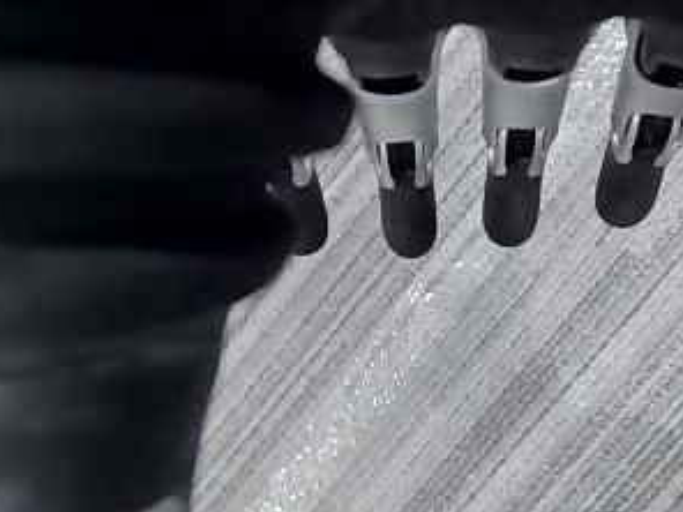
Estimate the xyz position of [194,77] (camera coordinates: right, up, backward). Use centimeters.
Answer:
(-1.1, 1.3, -5.8)

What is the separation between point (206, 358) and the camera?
0.223 ft

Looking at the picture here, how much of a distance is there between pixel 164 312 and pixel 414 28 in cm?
5.9

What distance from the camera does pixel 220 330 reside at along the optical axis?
68mm

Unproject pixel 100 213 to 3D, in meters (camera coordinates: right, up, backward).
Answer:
(-0.019, 0.003, -0.058)

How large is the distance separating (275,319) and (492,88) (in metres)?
0.546

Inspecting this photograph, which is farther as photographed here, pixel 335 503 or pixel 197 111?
pixel 335 503

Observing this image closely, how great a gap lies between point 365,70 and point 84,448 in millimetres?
96

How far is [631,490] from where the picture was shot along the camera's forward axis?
20.87 inches

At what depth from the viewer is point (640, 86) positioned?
0.136m

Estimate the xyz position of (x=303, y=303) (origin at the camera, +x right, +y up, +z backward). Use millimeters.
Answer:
(-36, -46, -675)

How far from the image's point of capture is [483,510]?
1.860 feet

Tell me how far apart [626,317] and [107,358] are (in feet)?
1.864

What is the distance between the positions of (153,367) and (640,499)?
56.2 centimetres

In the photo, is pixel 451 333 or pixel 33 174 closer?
pixel 33 174

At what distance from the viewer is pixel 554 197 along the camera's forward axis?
61.1 cm

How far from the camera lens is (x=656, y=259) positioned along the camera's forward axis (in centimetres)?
56.9

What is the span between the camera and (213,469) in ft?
2.193

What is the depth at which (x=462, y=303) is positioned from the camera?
0.618m

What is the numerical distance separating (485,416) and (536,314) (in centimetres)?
9.8
